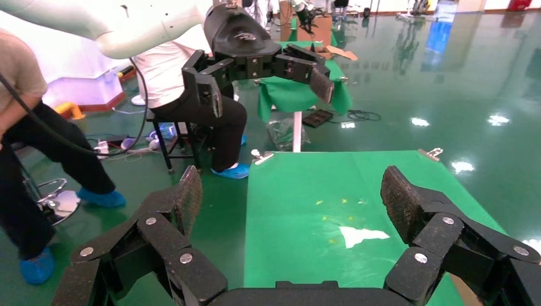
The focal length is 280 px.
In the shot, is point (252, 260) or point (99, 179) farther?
point (99, 179)

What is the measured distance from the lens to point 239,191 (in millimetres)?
1858

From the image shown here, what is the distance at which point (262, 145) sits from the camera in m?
2.32

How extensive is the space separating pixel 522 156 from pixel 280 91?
1953 mm

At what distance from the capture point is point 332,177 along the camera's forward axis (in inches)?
31.70

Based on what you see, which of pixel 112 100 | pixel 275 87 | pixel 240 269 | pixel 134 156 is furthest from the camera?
pixel 112 100

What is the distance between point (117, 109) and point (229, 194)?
195.0 cm

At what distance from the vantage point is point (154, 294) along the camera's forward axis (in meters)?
1.28

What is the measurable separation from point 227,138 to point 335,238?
112.5cm

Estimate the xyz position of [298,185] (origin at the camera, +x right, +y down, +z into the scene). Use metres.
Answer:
(0.072, 0.081, 0.779)

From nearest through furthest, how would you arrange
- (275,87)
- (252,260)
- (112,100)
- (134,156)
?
(252,260) < (275,87) < (134,156) < (112,100)

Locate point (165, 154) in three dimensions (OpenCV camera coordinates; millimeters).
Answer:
(-753, -11, 1959)

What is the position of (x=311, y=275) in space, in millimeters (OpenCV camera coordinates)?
(77, 237, 552)

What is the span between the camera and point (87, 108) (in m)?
2.92

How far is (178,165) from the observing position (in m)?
2.12

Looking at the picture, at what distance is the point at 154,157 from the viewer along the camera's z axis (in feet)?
7.28

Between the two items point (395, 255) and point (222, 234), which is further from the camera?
point (222, 234)

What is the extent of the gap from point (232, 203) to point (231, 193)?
9.5 cm

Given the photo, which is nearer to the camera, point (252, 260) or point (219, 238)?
point (252, 260)

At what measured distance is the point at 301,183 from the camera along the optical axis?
2.579ft

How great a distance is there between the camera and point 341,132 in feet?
8.23

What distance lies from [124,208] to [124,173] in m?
0.40

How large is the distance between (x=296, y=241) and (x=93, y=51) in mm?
2956
